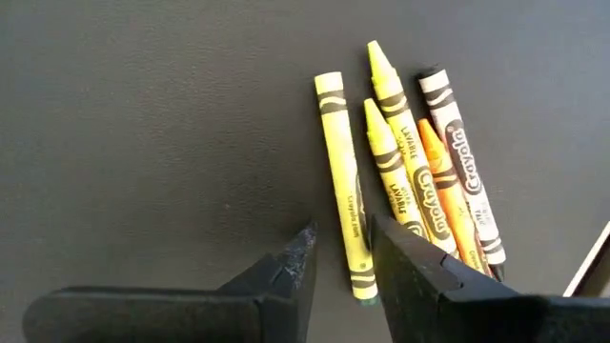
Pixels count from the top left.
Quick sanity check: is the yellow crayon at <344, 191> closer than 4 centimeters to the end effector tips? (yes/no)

Yes.

